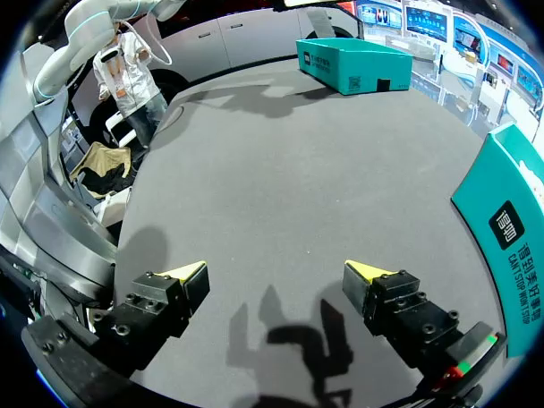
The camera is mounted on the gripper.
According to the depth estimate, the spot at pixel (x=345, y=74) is 15.8 inches from the camera.
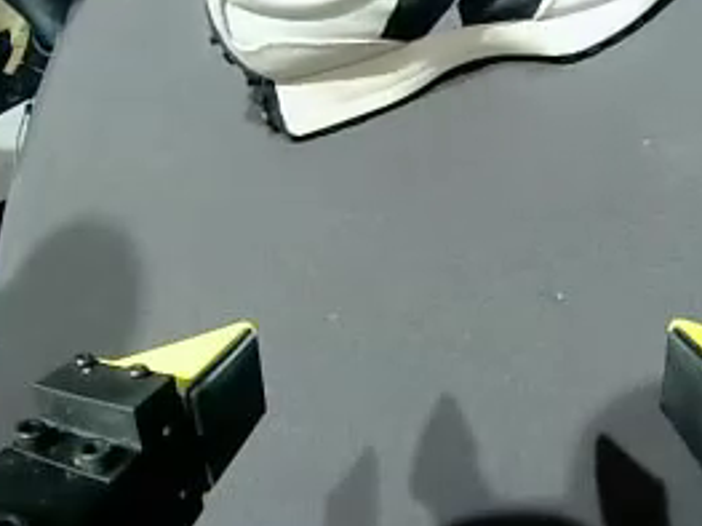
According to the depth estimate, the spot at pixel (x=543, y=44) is 10.4 inches from the camera.
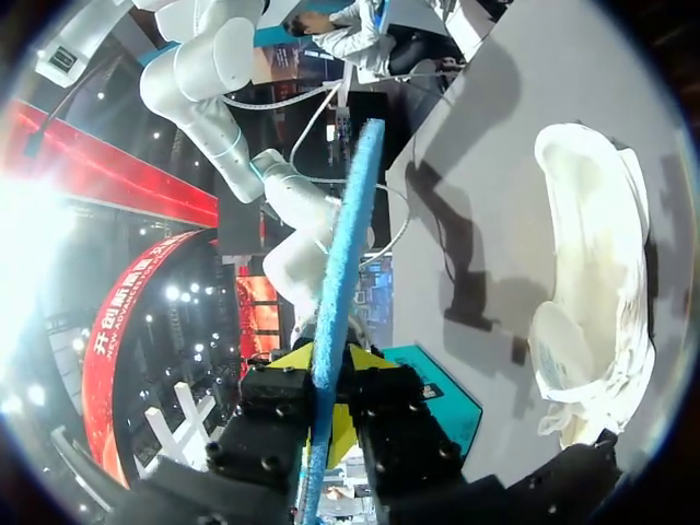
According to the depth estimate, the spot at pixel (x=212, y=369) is 207.2 inches from the camera.
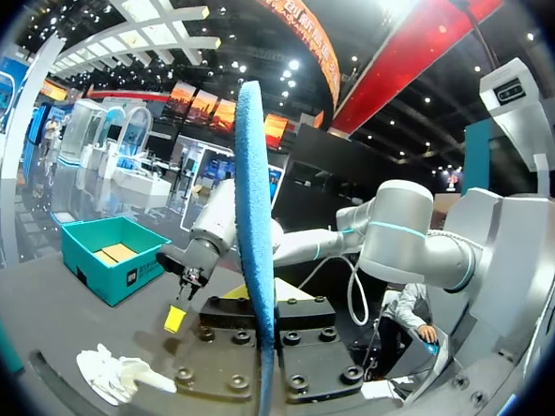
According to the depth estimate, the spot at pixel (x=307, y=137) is 88.5 inches from the camera.
